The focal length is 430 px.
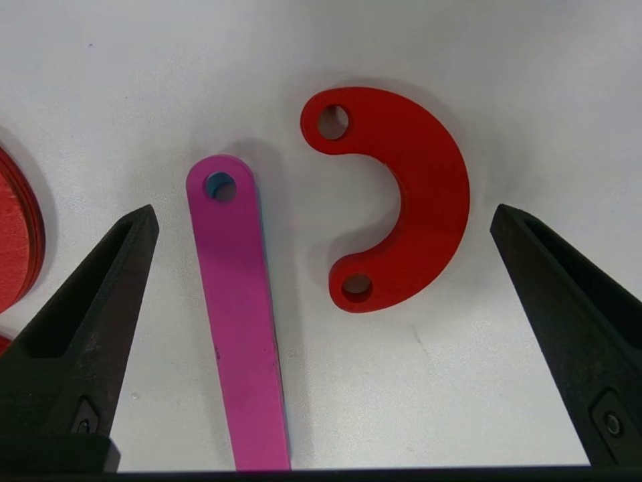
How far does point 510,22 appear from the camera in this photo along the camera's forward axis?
118 millimetres

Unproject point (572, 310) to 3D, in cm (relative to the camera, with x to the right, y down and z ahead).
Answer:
(4.9, 1.4, 8.8)

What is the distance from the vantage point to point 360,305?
136 millimetres

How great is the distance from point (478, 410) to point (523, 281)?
71 mm

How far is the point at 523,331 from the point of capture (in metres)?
0.147

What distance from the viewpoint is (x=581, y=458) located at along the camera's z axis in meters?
0.164

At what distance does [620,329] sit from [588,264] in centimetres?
1.6

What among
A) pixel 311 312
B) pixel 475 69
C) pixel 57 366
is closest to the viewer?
pixel 57 366

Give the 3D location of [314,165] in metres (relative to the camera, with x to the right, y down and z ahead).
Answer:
(-0.002, -0.023, 0.129)

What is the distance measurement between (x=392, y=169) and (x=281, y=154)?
0.108 feet

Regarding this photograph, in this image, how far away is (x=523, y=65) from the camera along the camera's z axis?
121 mm

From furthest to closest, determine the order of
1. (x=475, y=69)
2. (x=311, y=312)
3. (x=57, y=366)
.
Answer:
(x=311, y=312)
(x=475, y=69)
(x=57, y=366)

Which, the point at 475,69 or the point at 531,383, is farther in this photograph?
the point at 531,383

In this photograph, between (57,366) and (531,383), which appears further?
(531,383)

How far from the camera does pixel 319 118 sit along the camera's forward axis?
0.122 m

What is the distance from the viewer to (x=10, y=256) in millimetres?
131

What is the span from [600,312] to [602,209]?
0.196 ft

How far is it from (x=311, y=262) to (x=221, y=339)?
3.8 cm

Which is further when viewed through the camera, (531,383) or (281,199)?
(531,383)

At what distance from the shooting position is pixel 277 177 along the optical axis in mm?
130

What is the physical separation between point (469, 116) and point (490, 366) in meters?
0.084

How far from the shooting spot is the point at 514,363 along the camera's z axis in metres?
0.151

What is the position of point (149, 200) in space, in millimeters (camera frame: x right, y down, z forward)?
(-54, -13, 133)
